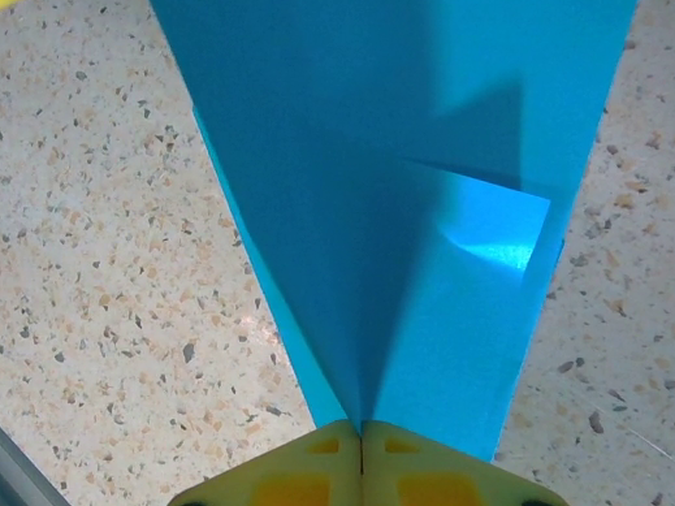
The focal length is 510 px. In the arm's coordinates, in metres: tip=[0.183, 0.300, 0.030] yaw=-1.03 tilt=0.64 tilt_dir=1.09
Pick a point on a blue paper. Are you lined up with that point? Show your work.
Blue paper: at (398, 98)
Going straight down, the gripper lands at: (395, 422)
Error right in the image ≈ 0.003 m
Error up in the image ≈ 0.072 m
Image right, in the arm's axes = (cos(yaw), sin(yaw)) = (cos(-1.03), sin(-1.03)) = (0.515, -0.857)
Image up, in the arm's axes = (-sin(yaw), cos(yaw)) = (0.857, 0.515)
Move = error right × image right + error up × image up = 0.003 × (0.515, -0.857) + 0.072 × (0.857, 0.515) = (0.063, 0.035) m
Goal = tip + move = (0.183, 0.300) + (0.063, 0.035) = (0.246, 0.335) m
Length of the move = √(0.063² + 0.035²) = 0.072 m
Lined up (within 0.02 m)? 0.072 ≥ 0.02, so no
